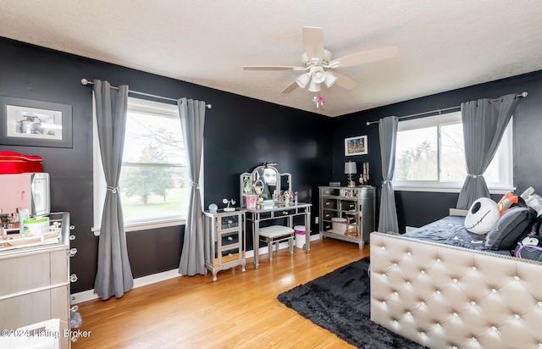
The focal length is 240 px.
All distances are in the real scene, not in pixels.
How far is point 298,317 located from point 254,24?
2567mm

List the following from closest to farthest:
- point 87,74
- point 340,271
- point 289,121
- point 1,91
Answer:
point 1,91, point 87,74, point 340,271, point 289,121

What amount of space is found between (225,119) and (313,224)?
8.77 ft

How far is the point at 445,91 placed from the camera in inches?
145

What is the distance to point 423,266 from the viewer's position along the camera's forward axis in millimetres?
1701

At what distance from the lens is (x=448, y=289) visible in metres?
1.59

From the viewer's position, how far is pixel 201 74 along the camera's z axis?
297 cm

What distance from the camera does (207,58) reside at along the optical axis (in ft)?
8.50

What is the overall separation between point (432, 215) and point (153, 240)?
4.14 meters

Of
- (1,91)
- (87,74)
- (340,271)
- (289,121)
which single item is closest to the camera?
(1,91)

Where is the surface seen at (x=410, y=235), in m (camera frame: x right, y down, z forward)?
(1.45, 0.63, 2.50)

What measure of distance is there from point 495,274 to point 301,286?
1.74 meters

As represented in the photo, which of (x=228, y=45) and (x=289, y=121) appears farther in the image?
(x=289, y=121)

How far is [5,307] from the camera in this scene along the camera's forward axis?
1.15 meters

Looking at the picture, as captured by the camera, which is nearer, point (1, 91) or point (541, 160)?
point (1, 91)

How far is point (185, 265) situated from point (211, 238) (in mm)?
482

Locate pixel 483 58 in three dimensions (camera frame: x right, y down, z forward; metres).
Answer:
(2.35, -1.28, 2.65)

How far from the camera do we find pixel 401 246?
1.81m

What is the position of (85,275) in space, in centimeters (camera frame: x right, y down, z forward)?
(-193, 105, 250)

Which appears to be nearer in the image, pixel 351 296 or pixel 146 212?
pixel 351 296

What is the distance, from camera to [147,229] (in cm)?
290

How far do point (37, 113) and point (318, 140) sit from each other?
13.7 ft

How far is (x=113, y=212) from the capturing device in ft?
8.38
